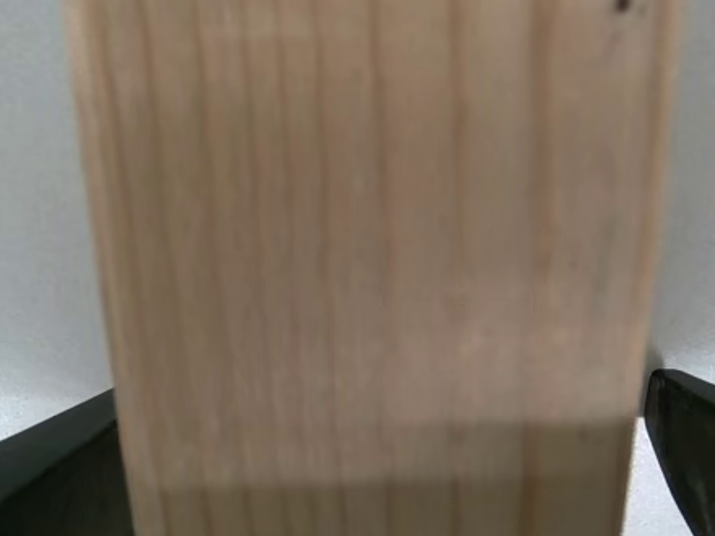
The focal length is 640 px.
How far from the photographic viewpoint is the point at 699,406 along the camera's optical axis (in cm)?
9.1

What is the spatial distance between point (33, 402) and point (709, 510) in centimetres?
11.2

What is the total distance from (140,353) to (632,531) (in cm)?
10.8

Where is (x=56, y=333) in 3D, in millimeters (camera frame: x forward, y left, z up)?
(109, 52, -11)

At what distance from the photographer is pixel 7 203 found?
0.102m

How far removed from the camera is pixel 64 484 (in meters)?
0.070

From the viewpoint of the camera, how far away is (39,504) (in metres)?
0.066

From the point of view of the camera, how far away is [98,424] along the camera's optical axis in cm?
8.0

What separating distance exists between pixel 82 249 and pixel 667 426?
9.8 cm

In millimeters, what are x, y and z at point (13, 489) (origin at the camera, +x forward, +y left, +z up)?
(63, 35, -22)

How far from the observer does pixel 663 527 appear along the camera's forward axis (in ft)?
0.383

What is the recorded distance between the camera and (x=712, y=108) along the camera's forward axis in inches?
3.77

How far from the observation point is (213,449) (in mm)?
45

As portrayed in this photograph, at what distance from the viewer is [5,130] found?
0.325ft

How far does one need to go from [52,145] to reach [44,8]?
0.065 ft

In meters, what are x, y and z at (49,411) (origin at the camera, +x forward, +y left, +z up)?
(0.114, 0.056, -0.026)
